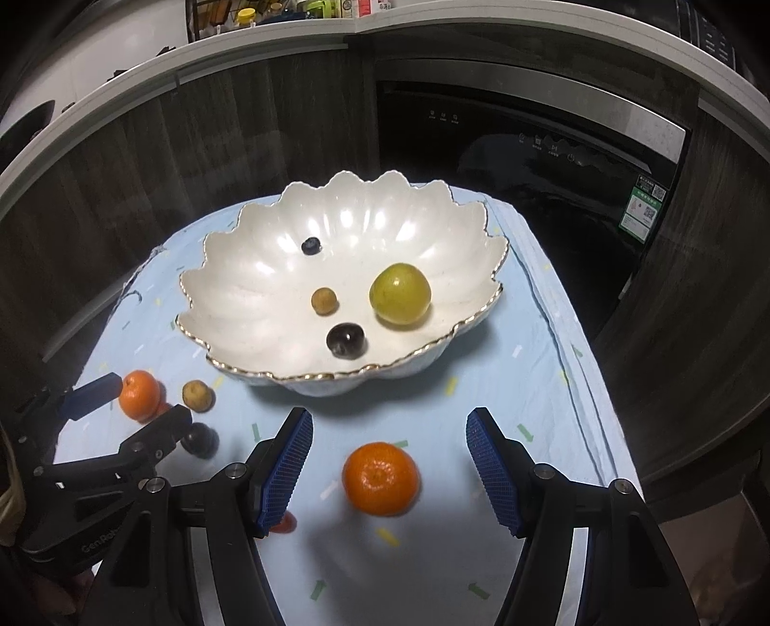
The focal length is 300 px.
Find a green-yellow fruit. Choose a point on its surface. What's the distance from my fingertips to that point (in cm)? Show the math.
Where the fingertips would meet: at (391, 412), depth ≈ 12.9 cm
Green-yellow fruit: at (399, 294), depth ≈ 21.7 cm
Ahead = object depth - fingertip depth = 21.7 - 12.9 = 8.8 cm
Right of the fingertips ≈ 0.6 cm
Down from the fingertips ≈ -6.3 cm
Straight-line distance = √(ahead² + right² + down²) = √(8.8² + 0.6² + (-6.3)²) = 10.8 cm
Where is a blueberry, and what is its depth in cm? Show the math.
Pixel: (346, 337)
Opposite edges: (326, 340), (364, 340)
Size in the image = 364 - 326 = 38 px
Real size ≈ 2.9 cm
Distance = focal length × real size / size in the image = 300 × 2.9 / 38 = 22.9 cm
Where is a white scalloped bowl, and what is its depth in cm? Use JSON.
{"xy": [255, 320], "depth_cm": 25.6}
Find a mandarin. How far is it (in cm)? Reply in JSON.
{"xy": [380, 476], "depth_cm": 14.7}
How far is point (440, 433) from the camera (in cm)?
19.2
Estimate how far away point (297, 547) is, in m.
0.14
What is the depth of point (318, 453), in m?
0.19
